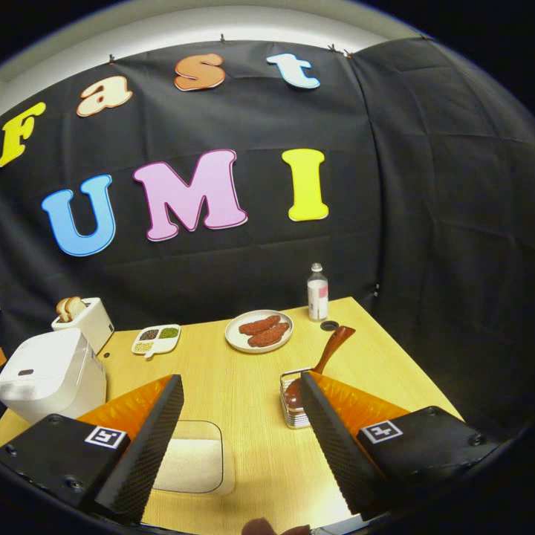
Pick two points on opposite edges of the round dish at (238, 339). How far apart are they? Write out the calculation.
Physical span: about 20.0 cm
Edges: (224, 331), (292, 331)
Span in pixels = 292 - 224 = 68 px
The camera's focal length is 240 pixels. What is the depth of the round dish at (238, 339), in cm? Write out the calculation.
Distance = focal length * physical span / span in pixels = 240 * 20.0 / 68 = 70.6 cm
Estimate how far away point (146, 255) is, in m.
0.800
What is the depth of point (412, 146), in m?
0.592
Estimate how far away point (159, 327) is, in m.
0.767
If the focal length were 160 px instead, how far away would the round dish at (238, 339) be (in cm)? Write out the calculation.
Distance = focal length * physical span / span in pixels = 160 * 20.0 / 68 = 47.1 cm
